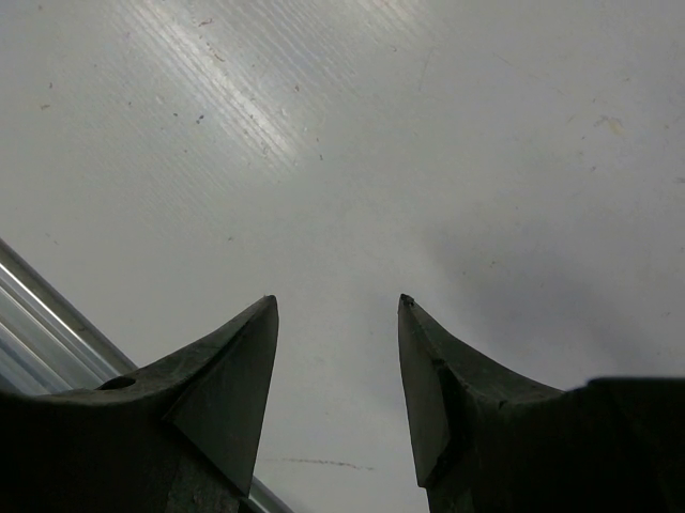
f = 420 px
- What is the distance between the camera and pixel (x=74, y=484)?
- Close to 4.8 centimetres.
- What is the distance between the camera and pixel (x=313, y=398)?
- Close to 29.5 centimetres.
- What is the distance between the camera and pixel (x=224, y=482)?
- Close to 9.0 centimetres.
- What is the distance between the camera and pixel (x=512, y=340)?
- Close to 25.4 centimetres.
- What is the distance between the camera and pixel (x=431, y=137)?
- Close to 22.7 centimetres.
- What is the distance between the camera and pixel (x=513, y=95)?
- Close to 21.4 centimetres.
